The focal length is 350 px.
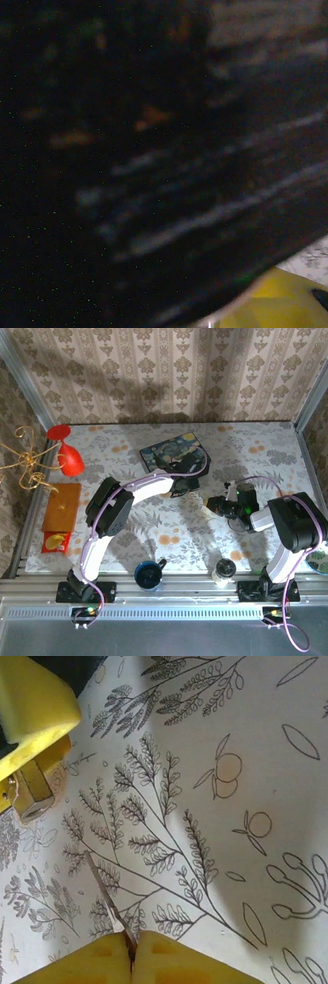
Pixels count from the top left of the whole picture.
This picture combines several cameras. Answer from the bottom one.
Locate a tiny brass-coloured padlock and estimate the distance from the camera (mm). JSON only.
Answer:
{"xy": [32, 794], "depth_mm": 113}

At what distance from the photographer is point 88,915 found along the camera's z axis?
0.154 meters

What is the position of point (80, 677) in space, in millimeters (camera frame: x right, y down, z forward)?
(-40, -70, 166)

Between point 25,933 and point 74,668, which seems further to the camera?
point 25,933

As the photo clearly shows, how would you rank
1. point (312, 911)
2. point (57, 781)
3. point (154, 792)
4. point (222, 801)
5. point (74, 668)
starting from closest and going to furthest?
1. point (312, 911)
2. point (222, 801)
3. point (154, 792)
4. point (74, 668)
5. point (57, 781)

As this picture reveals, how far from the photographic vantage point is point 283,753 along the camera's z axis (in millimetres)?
93

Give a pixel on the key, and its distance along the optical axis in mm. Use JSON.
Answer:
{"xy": [105, 891], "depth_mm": 144}

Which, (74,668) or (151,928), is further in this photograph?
(74,668)

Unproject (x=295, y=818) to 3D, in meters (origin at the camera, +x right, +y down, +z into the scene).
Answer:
(0.032, 0.000, 0.089)

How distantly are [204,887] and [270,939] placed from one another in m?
0.024

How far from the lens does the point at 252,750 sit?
0.329ft

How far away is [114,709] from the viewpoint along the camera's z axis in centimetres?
15.6

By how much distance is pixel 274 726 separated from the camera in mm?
96

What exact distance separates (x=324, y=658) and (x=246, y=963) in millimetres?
79

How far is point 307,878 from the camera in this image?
0.279 feet

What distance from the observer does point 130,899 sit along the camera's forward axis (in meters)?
0.133

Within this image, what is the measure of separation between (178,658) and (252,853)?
0.252ft

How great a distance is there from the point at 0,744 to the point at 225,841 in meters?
0.068

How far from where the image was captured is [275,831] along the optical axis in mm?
92
